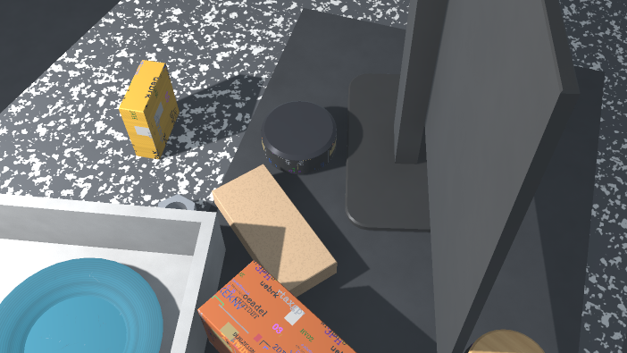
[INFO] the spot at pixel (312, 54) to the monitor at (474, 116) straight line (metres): 0.47
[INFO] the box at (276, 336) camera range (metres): 0.59
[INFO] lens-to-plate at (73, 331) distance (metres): 0.68
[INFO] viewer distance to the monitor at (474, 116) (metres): 0.45
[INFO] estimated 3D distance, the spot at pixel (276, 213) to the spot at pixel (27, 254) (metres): 0.26
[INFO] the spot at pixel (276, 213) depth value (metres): 0.73
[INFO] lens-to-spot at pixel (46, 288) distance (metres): 0.70
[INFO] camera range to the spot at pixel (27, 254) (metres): 0.73
